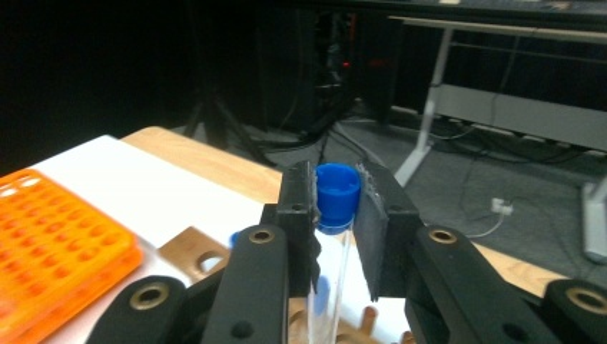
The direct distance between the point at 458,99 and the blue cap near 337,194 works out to 1.60 meters.
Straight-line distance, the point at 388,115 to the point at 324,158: 0.40 meters.
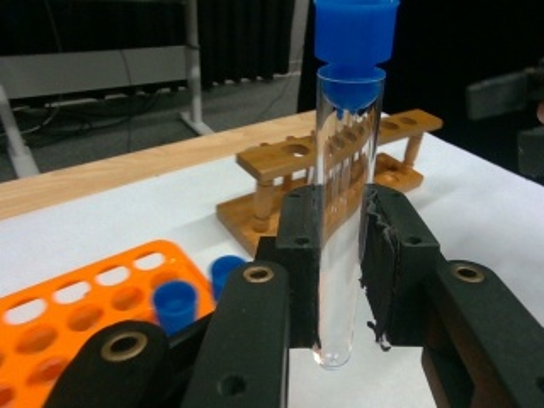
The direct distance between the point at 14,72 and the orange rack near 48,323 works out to 1.56 meters.
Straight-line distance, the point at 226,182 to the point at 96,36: 1.79 meters.
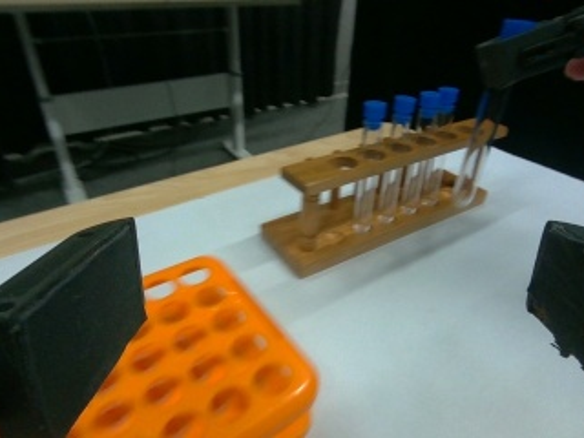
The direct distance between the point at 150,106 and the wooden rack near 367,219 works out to 1.55 meters.
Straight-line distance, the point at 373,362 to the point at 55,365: 0.22 meters.
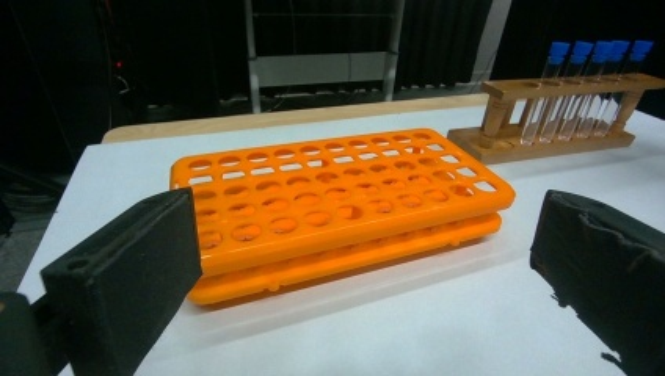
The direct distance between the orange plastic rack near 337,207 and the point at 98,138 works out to 1.40 meters.
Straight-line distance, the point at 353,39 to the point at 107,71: 1.43 meters.
